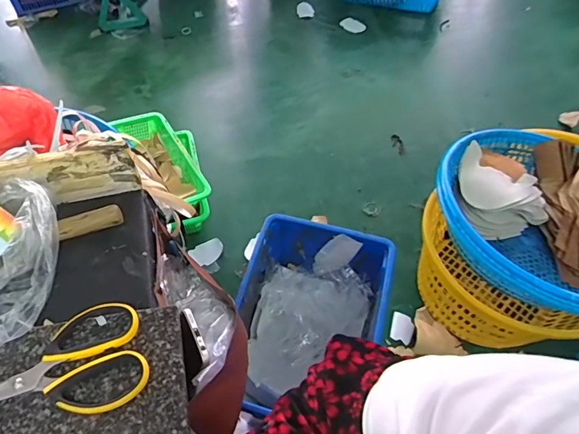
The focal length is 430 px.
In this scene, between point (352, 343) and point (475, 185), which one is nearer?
point (352, 343)

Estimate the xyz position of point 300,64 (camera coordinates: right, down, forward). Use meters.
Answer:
(0.035, -0.624, 1.817)

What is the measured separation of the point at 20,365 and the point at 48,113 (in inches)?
20.94

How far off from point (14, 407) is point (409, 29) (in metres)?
1.925

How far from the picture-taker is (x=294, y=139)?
1577mm

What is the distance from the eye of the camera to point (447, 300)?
3.626ft

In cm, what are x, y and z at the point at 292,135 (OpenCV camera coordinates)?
(0.3, -29.3, 158.8)

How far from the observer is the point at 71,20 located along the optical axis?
76.55 inches

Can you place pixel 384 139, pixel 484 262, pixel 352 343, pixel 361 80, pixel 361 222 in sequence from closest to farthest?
pixel 352 343 → pixel 484 262 → pixel 361 222 → pixel 384 139 → pixel 361 80

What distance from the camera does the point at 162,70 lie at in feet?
5.880

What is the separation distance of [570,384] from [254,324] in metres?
0.767

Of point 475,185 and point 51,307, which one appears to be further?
point 475,185

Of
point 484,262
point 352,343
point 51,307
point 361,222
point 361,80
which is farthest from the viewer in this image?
point 361,80

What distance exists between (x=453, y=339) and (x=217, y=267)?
68.6 cm

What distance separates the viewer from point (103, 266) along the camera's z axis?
19.87 inches

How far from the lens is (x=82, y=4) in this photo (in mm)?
1947

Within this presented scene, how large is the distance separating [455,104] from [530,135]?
444 millimetres

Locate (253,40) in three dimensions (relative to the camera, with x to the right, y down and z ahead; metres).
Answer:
(-0.173, -0.804, 1.992)

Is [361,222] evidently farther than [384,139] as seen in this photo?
No

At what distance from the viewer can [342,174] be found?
1448 mm

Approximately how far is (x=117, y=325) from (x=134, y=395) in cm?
8.0

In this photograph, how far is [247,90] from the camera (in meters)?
1.699

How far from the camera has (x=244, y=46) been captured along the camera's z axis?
77.30 inches
